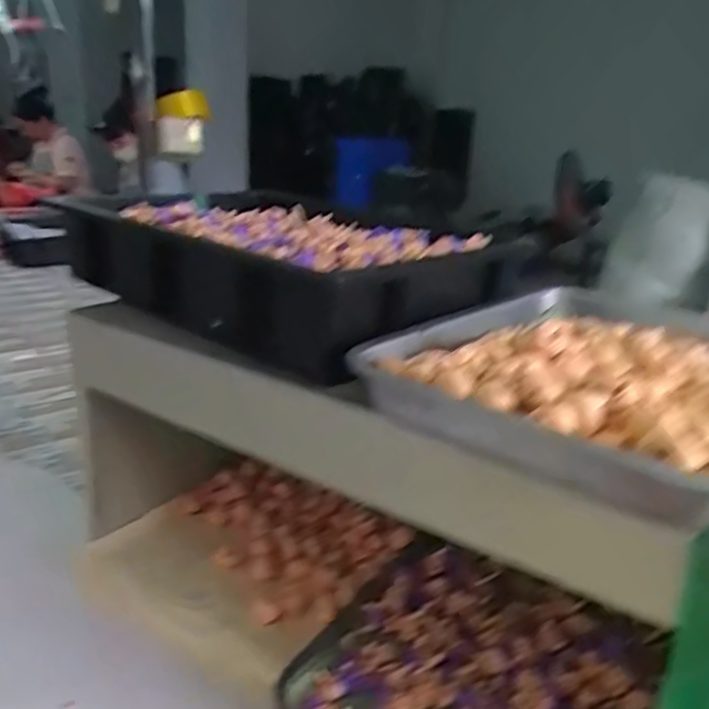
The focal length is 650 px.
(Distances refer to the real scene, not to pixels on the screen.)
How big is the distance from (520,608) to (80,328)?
51.1 centimetres

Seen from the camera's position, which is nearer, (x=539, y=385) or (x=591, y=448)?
(x=591, y=448)

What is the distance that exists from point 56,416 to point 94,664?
55.3 centimetres

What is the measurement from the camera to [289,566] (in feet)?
2.261

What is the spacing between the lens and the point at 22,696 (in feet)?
1.813

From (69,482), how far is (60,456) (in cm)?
6.8

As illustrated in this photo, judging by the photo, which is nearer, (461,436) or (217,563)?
(461,436)

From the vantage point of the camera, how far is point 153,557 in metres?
0.705

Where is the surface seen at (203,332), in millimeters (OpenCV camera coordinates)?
(-135, -20, 582)

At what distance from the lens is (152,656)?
23.28 inches

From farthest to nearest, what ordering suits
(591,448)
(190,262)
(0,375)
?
1. (0,375)
2. (190,262)
3. (591,448)

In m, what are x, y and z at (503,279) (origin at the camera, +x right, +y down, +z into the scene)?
(0.146, -0.074, 0.642)

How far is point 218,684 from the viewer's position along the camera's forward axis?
1.849ft

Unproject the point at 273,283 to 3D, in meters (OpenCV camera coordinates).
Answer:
(-0.062, -0.055, 0.505)

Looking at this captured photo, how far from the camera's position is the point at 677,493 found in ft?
1.027

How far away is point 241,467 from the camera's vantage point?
0.824 metres

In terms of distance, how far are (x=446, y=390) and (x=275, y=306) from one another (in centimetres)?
18.6

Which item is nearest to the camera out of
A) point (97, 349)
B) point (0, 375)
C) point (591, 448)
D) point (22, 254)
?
point (591, 448)

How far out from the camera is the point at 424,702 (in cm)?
53.0

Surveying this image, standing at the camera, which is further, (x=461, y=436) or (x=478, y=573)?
(x=478, y=573)

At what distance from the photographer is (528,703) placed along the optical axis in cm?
53.4

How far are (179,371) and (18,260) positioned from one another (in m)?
1.859

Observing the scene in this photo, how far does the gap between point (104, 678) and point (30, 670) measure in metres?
0.074
